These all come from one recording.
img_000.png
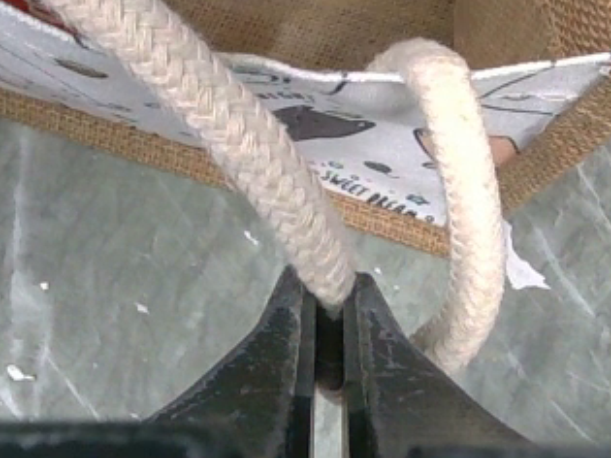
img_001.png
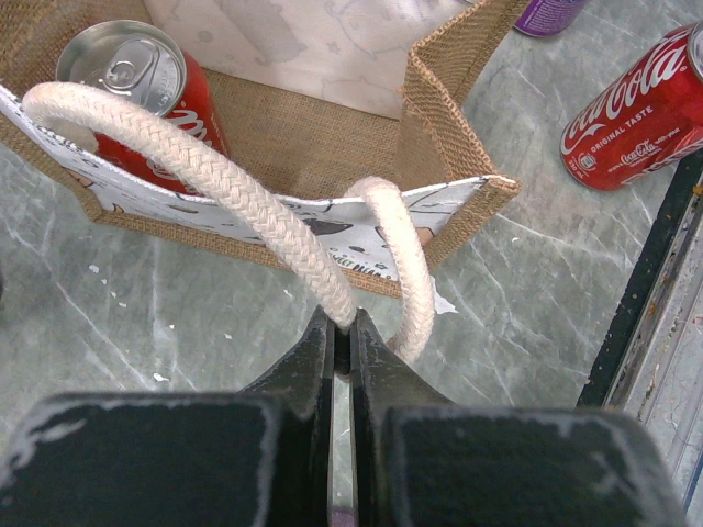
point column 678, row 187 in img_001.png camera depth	34.7 cm
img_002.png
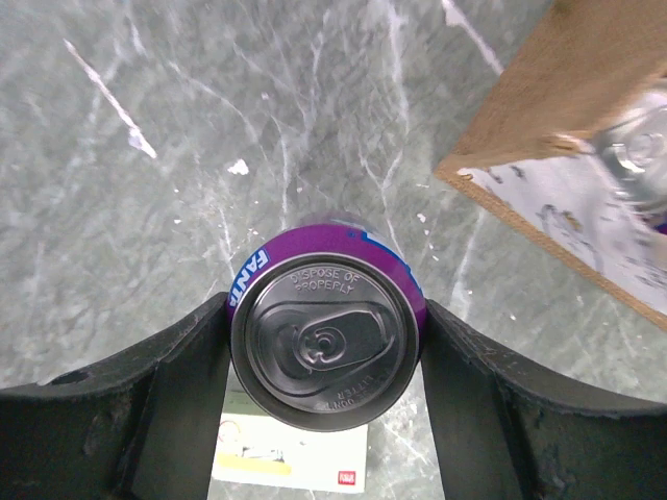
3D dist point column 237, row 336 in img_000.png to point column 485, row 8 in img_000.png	14.5 cm
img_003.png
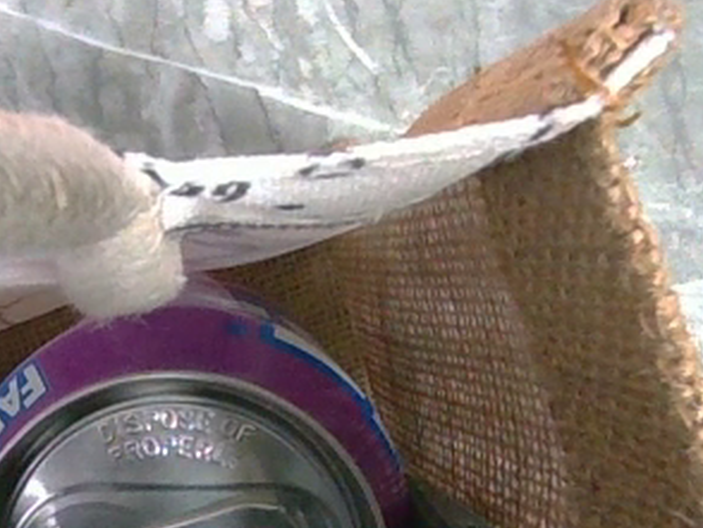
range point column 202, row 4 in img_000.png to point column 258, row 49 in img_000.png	2.9 cm
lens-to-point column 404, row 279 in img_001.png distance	13.5 cm
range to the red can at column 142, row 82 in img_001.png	18.4 cm
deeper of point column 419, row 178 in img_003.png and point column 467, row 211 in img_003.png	point column 467, row 211 in img_003.png
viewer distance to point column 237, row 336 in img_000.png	28.3 cm
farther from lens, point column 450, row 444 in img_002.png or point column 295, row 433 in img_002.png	point column 295, row 433 in img_002.png
